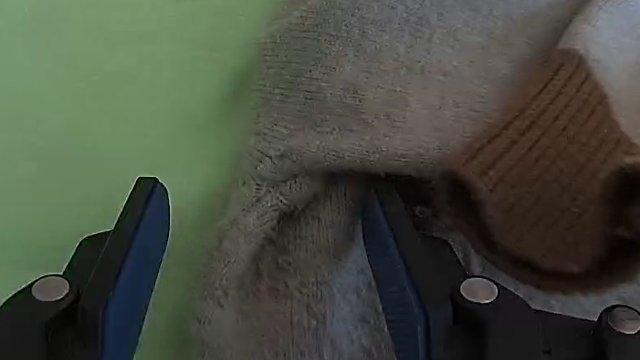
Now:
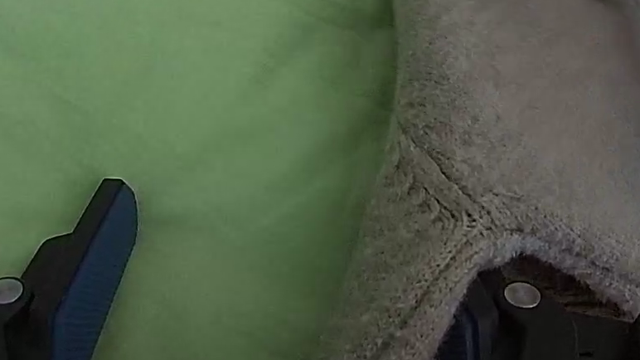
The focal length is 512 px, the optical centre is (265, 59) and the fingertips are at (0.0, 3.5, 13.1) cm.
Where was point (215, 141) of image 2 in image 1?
[183, 138]
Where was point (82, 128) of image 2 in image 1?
[68, 166]
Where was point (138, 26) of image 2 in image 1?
[85, 68]
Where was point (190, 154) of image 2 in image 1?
[166, 156]
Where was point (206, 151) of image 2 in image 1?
[179, 149]
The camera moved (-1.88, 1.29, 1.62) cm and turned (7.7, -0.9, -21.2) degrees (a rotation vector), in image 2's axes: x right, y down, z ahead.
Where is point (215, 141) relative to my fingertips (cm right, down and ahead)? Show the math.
Match in image 1: (183, 138)
Lens distortion: small
With the camera's turn undone = (183, 138) rotated by (-7.7, 0.9, 21.2) degrees = (153, 174)
Shift in x = 153 − 215 = -62 px
Pixels from centre = 153 − 265 = -112 px
Depth = (focal length × move right − pixels from centre × move ahead) ÷ shift = (512 × (-1.88) − (-112) × 1.62) ÷ (-62) = (-962.56 − (-181.44)) ÷ (-62) = -781.12 ÷ (-62) = 12.6 cm
Right of the camera = (x − centre x) × depth ÷ focal length = (215 − 265) × 12.6 ÷ 512 = -1.2 cm
Down from the camera = (y − centre y) × depth ÷ focal length = (141 − 59) × 12.6 ÷ 512 = 2.0 cm
Offset = (right, down, depth) − fingertips = (-1.2, 2.0, 12.6) − (0.0, 3.5, 13.1) = (-1.2, -1.5, -0.5) cm
Between the fingers? maybe
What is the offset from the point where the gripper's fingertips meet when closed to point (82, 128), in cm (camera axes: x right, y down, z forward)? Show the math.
Match in image 1: (68, 166)
Lens distortion: too large to triangulate
Depth ≈ 11.3 cm
Right of the camera ≈ -4.2 cm
Down from the camera ≈ 1.6 cm
Offset = (right, down, depth) − fingertips = (-4.2, 1.6, 11.3) − (0.0, 3.5, 13.1) = (-4.2, -1.9, -1.8) cm
Between the fingers? no
